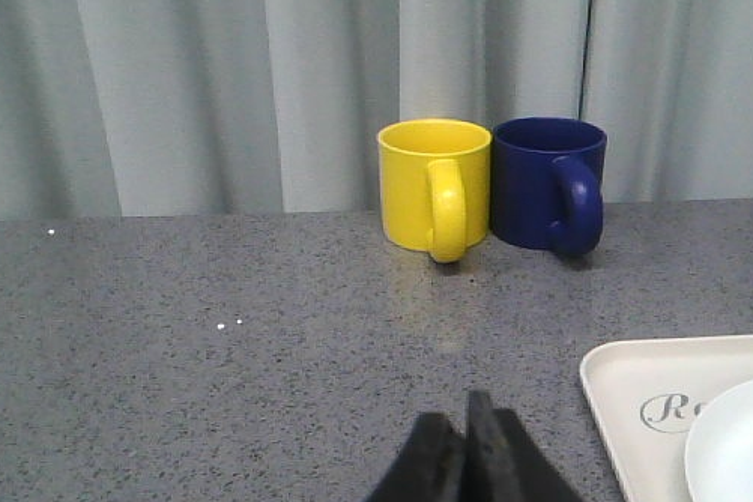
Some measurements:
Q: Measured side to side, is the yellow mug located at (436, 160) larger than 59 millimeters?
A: Yep
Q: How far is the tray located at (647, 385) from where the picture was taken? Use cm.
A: 42.4 centimeters from the camera.
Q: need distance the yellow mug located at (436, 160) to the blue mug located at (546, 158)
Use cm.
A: About 8.0 centimeters apart.
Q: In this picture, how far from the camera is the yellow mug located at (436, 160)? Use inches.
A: 21.0 inches.
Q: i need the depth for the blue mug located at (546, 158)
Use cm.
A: About 53.8 centimeters.
